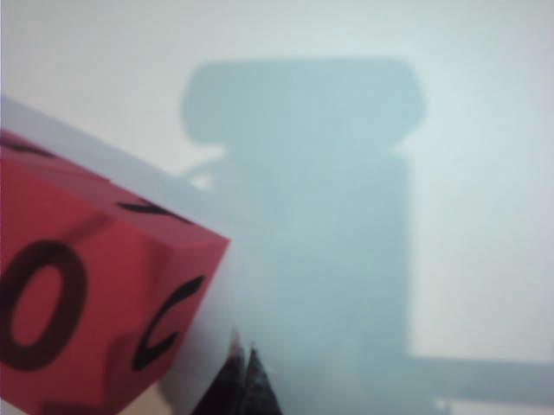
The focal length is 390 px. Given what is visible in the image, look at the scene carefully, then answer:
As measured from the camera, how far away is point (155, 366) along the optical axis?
0.121 meters

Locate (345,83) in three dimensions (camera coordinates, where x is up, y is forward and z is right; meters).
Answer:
(0.043, 0.137, 0.022)

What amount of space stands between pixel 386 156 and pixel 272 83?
48mm

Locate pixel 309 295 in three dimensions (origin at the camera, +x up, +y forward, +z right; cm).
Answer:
(-3.1, 13.6, 0.9)

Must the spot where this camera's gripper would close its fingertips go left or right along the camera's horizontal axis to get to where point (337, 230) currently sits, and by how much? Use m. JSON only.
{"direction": "right", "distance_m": 0.028}

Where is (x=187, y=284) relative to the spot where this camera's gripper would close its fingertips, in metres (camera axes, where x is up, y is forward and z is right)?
(0.014, 0.018, -0.018)

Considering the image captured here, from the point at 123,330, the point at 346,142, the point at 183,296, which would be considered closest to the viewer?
the point at 123,330

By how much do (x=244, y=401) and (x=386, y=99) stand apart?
104mm

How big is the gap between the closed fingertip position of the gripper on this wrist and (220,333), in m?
0.046

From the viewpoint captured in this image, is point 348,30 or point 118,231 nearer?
point 118,231

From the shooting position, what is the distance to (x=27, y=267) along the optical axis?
0.094 metres

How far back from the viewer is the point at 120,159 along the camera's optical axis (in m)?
0.146

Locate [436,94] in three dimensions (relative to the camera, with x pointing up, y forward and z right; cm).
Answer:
(3.8, 13.3, 5.2)

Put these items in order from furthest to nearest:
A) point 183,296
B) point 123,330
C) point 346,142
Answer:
point 346,142 → point 183,296 → point 123,330

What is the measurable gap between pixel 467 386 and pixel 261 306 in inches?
2.85

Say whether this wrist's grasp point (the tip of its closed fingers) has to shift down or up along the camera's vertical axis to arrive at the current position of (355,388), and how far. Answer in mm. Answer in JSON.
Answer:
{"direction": "down", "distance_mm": 24}

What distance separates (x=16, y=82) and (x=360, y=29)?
0.132 metres

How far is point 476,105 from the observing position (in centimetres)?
13.2

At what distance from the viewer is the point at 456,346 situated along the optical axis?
0.130 meters

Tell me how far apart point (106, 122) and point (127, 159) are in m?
0.016

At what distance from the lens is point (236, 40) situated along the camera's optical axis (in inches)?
5.60

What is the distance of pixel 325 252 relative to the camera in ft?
0.446

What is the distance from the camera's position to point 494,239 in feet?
0.426

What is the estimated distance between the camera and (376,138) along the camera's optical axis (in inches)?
5.32

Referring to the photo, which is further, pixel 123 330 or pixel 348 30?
pixel 348 30

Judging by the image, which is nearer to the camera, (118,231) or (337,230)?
(118,231)

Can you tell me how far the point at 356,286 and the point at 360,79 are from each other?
0.071 metres
